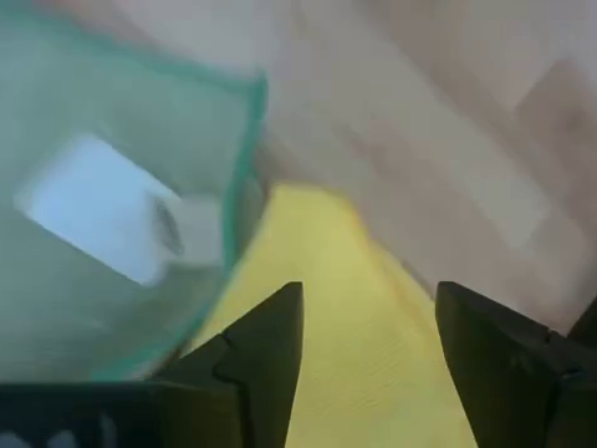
Question: Which way in the onboard image, up or down, gets the tool pointing at the white tag at [107, 208]?
Answer: Up.

Question: What advance is still needed to bring the fingertips level with the white tag at [107, 208]?
Answer: 43 millimeters.

Question: distance left right from fingers to the white tag at [107, 208]?
Answer: Left by 93 millimeters.

